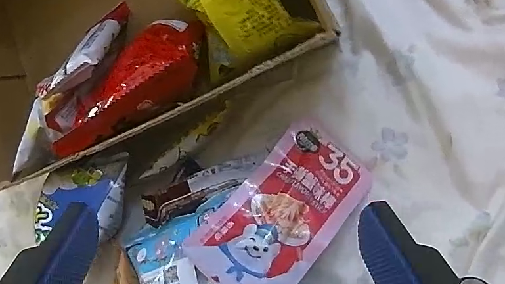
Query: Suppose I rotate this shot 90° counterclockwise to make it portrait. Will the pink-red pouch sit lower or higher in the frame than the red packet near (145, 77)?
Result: higher
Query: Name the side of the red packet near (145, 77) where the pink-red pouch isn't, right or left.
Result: left
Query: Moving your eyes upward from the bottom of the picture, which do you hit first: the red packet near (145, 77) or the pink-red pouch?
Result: the pink-red pouch
